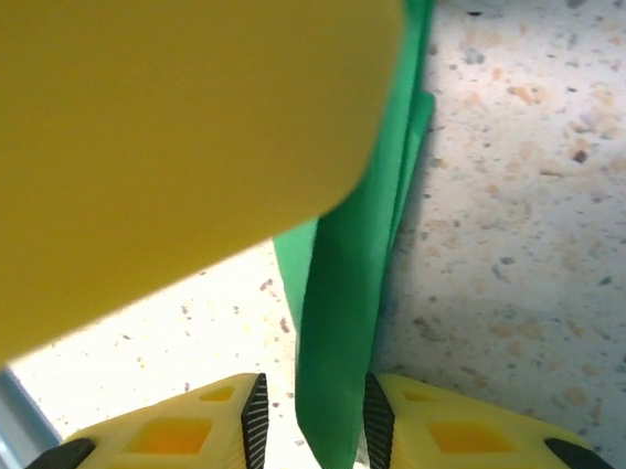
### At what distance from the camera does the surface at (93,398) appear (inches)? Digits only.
6.6

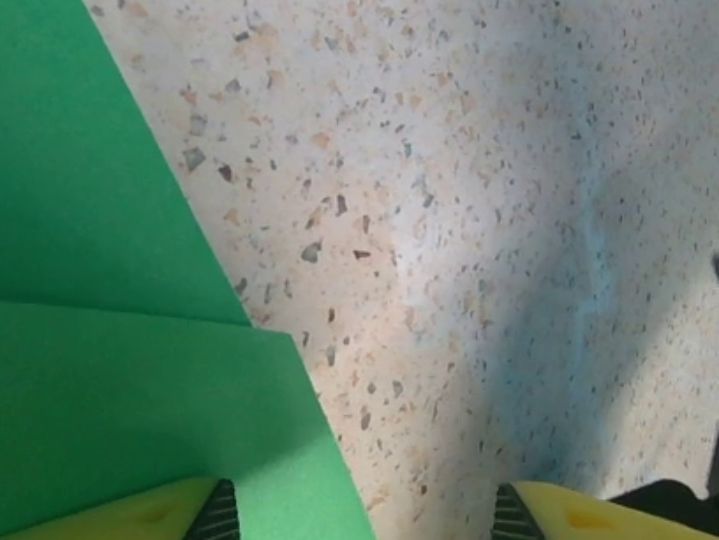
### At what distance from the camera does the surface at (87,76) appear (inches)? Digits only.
3.0

